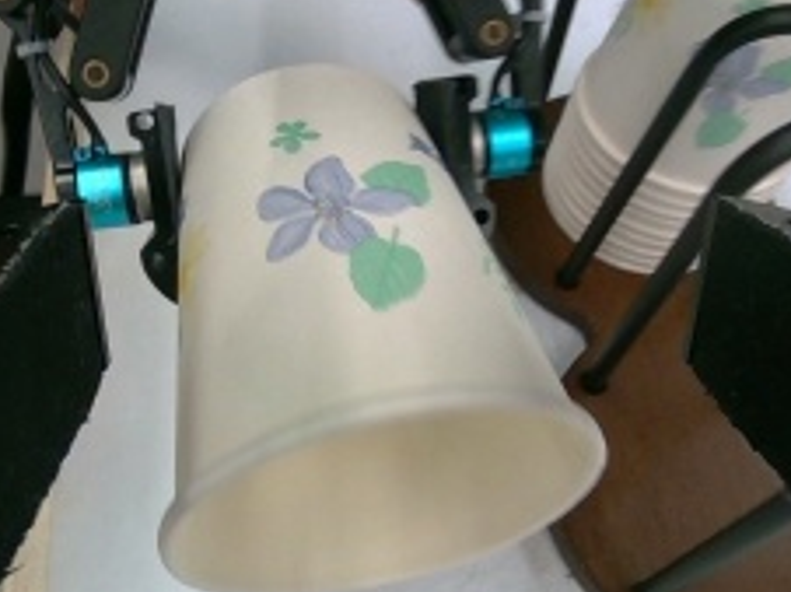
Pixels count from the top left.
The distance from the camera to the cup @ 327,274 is 10.3 cm.
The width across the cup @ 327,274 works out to 5.3 cm.
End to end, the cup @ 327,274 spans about 8.4 cm.
